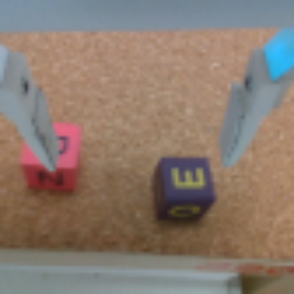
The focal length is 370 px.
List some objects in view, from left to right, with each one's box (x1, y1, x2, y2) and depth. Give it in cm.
pink letter cube: [21, 122, 80, 189]; 24.6 cm
purple letter cube: [154, 158, 217, 220]; 24.2 cm

